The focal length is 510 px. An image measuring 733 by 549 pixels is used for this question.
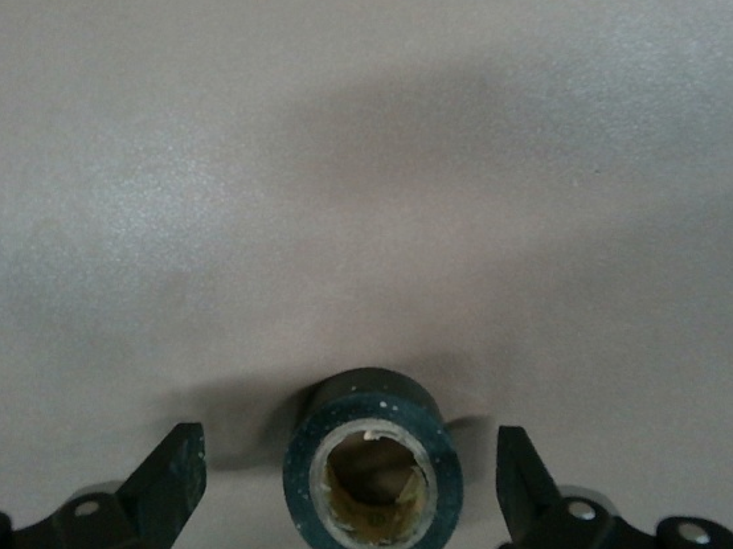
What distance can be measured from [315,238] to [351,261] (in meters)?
0.012

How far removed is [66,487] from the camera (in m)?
0.159

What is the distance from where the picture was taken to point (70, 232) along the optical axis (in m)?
0.145

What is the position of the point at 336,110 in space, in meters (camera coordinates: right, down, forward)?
(-0.008, -0.044, 0.138)

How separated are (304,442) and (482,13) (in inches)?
4.82

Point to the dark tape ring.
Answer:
(372, 479)

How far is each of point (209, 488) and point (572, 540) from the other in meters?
0.109

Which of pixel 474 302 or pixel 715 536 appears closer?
pixel 715 536

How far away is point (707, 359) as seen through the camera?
0.149 metres

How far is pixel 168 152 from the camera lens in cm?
14.0

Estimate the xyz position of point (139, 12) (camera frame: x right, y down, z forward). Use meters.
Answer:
(-0.059, -0.069, 0.134)

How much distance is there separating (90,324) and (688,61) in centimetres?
18.2

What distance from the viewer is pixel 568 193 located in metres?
0.141

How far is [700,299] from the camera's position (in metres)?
0.146

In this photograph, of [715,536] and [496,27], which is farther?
[496,27]

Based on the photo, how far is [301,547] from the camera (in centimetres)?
16.3

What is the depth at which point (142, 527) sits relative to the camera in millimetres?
117

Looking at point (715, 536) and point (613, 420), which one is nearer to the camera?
point (715, 536)
